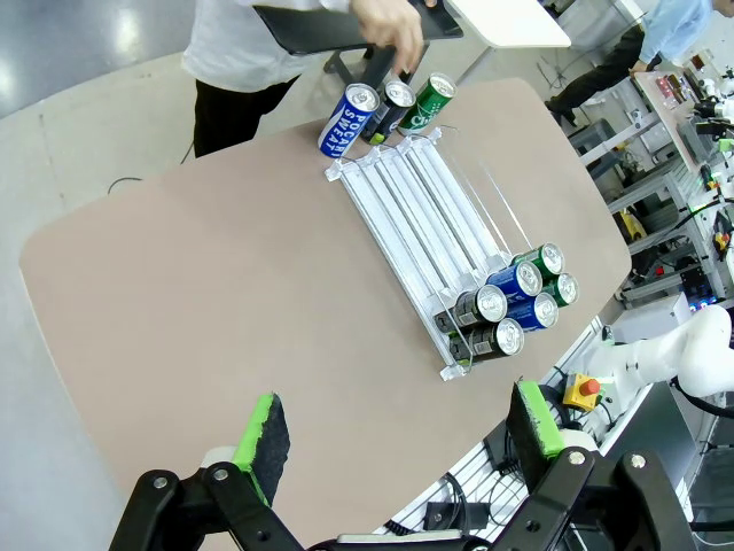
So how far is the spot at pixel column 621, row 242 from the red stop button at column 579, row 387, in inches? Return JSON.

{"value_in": 16.0}

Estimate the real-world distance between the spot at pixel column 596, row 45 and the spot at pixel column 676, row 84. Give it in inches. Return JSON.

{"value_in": 58.0}

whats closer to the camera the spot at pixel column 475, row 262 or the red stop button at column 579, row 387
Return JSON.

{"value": "spot at pixel column 475, row 262"}

